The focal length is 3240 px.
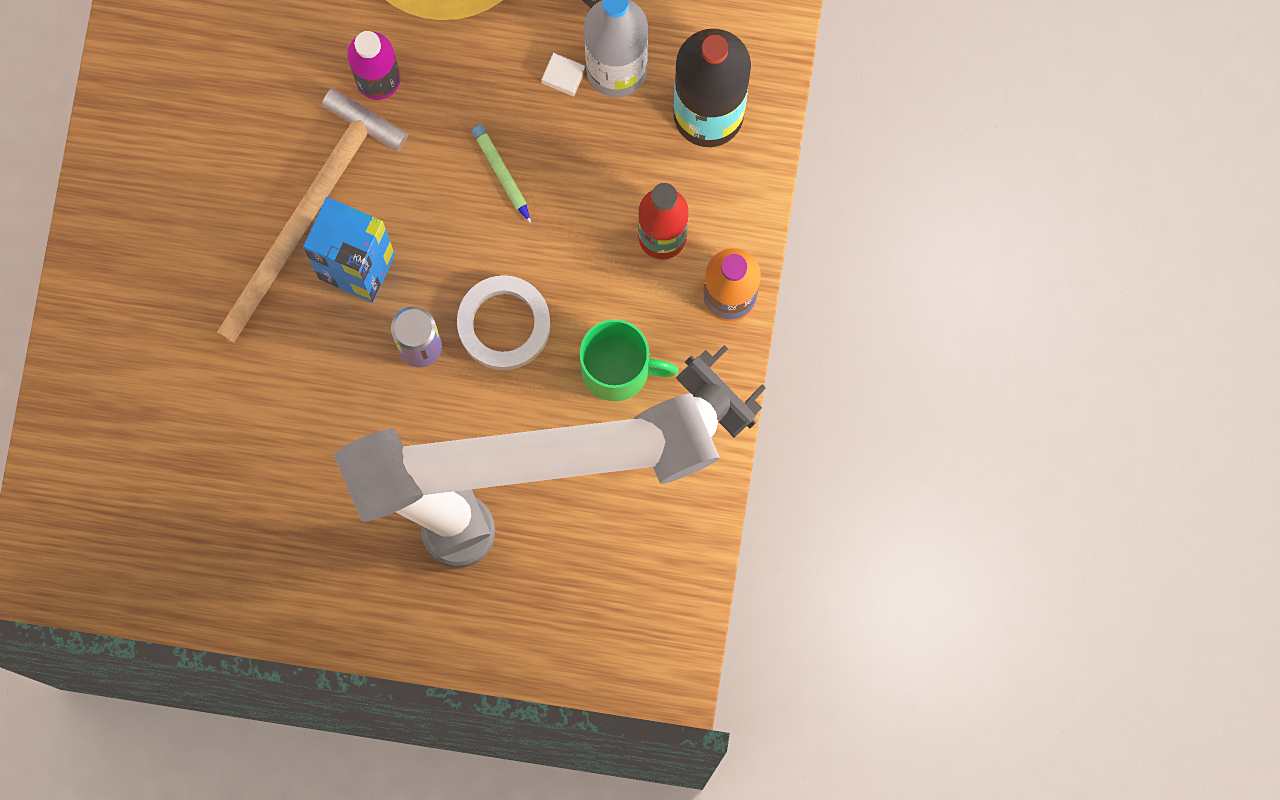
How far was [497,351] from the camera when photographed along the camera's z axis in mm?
3951

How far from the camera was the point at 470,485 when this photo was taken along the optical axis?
3.281 meters

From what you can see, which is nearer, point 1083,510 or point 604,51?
point 604,51

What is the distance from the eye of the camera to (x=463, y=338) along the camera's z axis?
395.3 centimetres

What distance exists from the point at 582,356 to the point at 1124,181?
1175 millimetres

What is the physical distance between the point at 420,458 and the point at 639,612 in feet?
2.399

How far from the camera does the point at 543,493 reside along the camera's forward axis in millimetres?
3948

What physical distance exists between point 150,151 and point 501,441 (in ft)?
3.044

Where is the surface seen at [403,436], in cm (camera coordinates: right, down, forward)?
(-28.9, 4.5, 395.9)

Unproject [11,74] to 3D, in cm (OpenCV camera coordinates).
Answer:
(-91.7, -47.5, 473.1)

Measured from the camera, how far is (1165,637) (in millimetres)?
4610

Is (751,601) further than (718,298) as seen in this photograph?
Yes

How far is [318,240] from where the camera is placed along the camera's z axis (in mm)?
3789

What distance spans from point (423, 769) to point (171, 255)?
37.50 inches

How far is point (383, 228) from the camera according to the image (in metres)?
3.823

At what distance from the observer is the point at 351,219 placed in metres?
3.793
